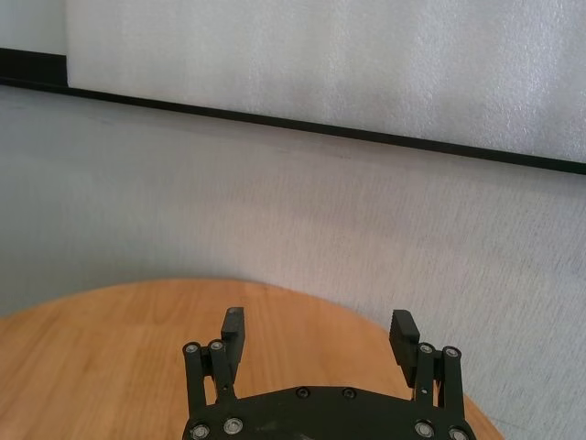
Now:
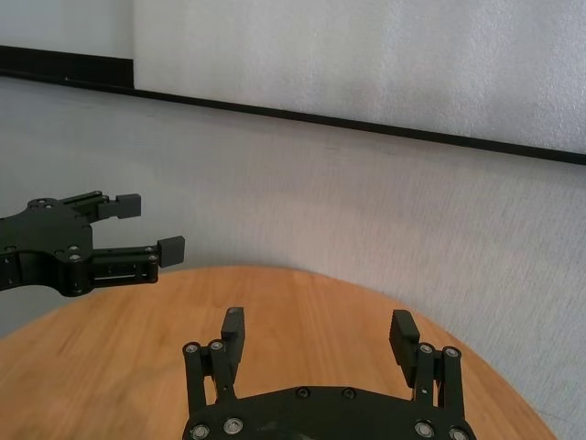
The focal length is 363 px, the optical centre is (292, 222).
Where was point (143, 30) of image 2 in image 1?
[76, 23]
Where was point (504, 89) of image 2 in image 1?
[452, 89]
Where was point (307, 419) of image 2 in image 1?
on the gripper
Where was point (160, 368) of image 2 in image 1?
[82, 398]
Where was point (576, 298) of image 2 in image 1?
[529, 302]
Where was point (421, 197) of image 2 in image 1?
[375, 202]
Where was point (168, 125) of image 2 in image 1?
[108, 127]
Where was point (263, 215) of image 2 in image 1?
[212, 224]
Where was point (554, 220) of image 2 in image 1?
[506, 223]
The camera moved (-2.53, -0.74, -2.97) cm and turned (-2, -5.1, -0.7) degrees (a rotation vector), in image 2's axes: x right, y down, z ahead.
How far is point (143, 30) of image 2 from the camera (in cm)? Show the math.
In image 1: (76, 23)
Lens distortion: small
Without the rotation = (76, 23) rotated by (2, 5.1, 0.7) degrees = (116, 14)
Disparity in x = 116 - 143 = -27 px
Pixels from centre = 116 - 292 = -176 px
Depth = (focal length × move right - pixels from centre × move ahead) / disparity = (363 × (-2.53) - (-176) × (-2.97)) / (-27) = (-918.39 - 522.72) / (-27) = -1441.11 / (-27) = 53.4 cm
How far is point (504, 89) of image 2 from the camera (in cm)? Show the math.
In image 1: (452, 89)
Lens distortion: small
Without the rotation = (452, 89) rotated by (2, 5.1, 0.7) degrees = (497, 70)
Disparity in y = 70 - 89 = -19 px
Pixels from centre = 70 - 222 = -152 px
Depth = (focal length × move down - pixels from centre × move ahead) / disparity = (363 × (-0.74) - (-152) × (-2.97)) / (-19) = (-268.62 - 451.44) / (-19) = -720.06 / (-19) = 37.9 cm
